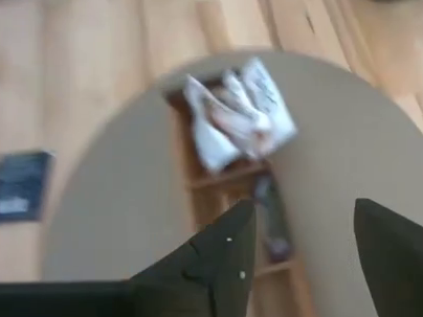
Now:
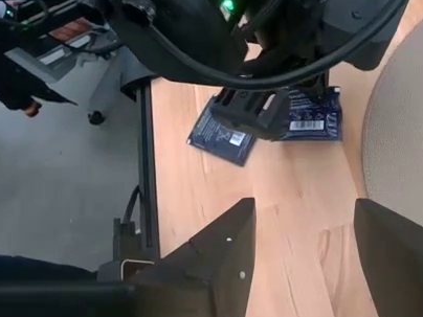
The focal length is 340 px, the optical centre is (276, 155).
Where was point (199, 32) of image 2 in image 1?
moved
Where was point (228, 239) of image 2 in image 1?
on the gripper
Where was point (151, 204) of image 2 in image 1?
out of view
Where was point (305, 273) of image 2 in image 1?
out of view
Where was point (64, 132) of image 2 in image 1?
out of view
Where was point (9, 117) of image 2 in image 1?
out of view
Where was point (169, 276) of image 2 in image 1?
on the gripper
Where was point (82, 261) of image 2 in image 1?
out of view
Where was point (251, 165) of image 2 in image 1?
out of view
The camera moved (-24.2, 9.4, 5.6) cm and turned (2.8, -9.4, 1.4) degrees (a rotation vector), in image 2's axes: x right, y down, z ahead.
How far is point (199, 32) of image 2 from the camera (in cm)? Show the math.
In image 1: it moved, so can't triangulate
Depth by eye ≈ 15.2 cm
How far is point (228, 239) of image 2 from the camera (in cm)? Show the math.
In image 1: it moves with the camera, so can't triangulate
Depth by eye ≈ 7.4 cm
